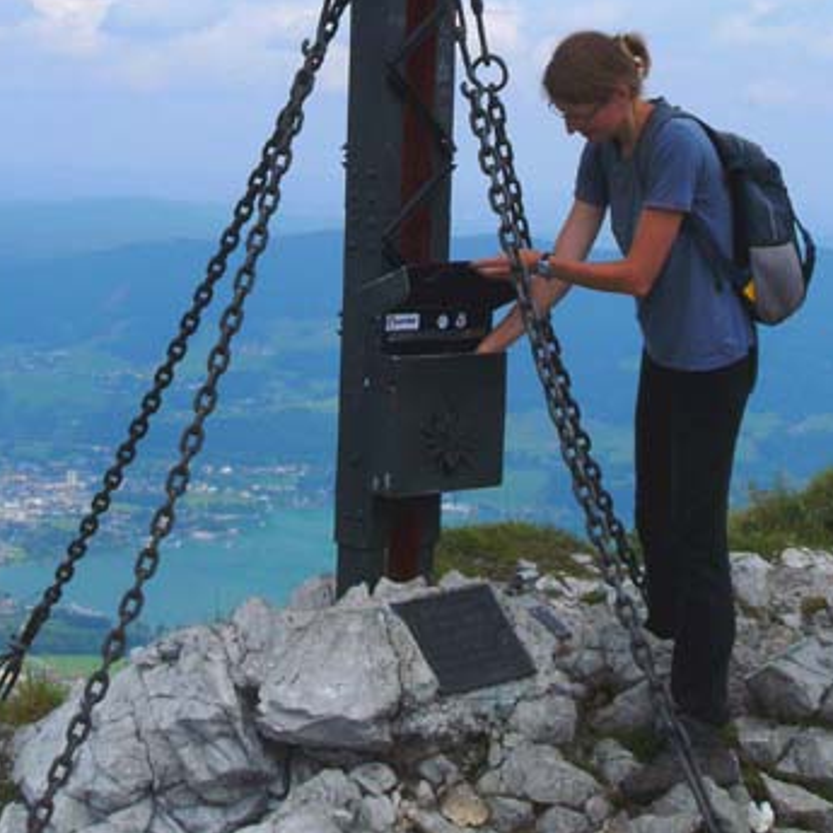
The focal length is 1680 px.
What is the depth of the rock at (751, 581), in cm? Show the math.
Edge pixels: (751, 553), (751, 608)
True size ≈ 27.3 cm
Size in pixels = 608 - 553 = 55 px
Depth = focal length * true size / size in pixels = 1680 * 27.3 / 55 = 833.9 cm
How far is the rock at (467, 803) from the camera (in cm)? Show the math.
Edge pixels: (440, 807), (487, 807)
True size ≈ 17.8 cm
Size in pixels = 487 - 440 = 47 px
Depth = focal length * true size / size in pixels = 1680 * 17.8 / 47 = 636.3 cm
